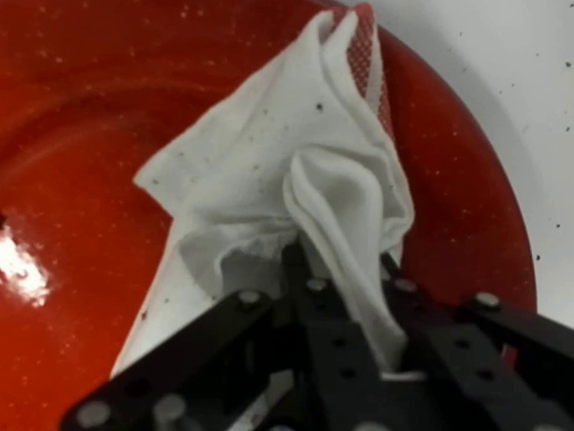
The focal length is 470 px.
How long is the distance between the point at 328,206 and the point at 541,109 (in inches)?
4.08

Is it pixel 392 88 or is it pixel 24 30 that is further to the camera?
pixel 392 88

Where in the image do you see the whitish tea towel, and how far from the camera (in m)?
(244, 153), 0.148 m

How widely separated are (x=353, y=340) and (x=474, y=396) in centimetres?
2.4

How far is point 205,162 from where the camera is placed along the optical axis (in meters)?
0.157

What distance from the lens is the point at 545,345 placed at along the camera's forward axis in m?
0.112

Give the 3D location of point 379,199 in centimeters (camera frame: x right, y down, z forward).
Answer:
(2.7, -0.5, 14.1)

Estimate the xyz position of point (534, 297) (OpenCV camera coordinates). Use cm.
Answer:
(9.2, 3.0, 18.6)

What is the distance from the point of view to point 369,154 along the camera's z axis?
147mm

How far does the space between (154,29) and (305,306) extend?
99 mm

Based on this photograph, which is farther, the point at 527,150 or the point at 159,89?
the point at 527,150

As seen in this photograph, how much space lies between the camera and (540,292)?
0.207 metres

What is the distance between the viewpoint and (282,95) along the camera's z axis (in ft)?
0.470

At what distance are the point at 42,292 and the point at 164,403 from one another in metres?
0.119

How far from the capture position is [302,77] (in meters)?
0.141

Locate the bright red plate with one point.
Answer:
(24,348)

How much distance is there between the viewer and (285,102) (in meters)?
0.143

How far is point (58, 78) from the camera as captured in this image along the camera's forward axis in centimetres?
15.2
